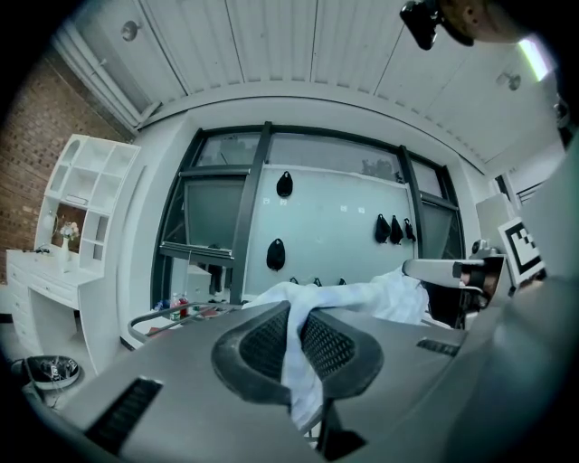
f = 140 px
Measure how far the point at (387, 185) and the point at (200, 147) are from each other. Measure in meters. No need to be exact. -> 2.3 m
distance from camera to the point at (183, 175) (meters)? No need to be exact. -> 1.2 m
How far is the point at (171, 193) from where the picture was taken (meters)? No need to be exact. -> 1.1 m
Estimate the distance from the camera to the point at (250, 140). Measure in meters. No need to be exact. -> 1.4 m
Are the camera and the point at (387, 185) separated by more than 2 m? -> no
